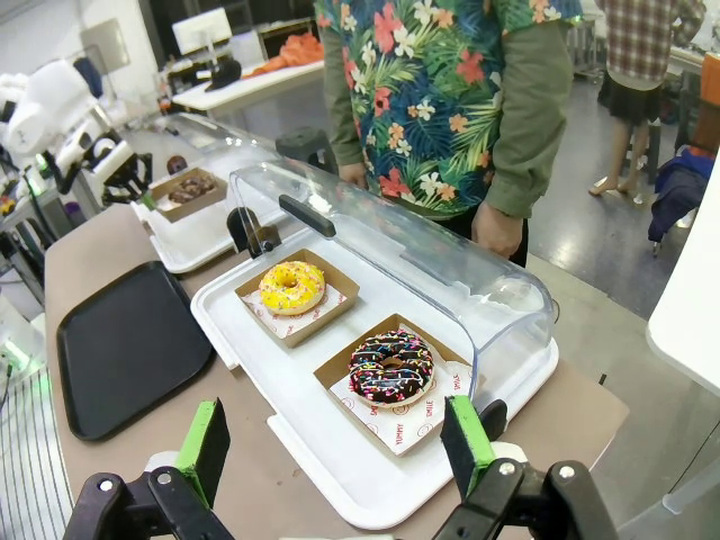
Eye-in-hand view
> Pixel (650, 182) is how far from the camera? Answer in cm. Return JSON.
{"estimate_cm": 208.4}
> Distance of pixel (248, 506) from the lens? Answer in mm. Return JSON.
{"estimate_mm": 371}
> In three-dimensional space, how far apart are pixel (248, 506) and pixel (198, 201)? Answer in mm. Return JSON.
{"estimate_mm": 655}
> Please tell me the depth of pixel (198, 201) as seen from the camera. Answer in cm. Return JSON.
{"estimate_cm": 82.9}
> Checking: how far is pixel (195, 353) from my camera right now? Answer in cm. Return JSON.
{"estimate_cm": 54.0}
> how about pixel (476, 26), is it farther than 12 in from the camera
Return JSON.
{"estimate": true}
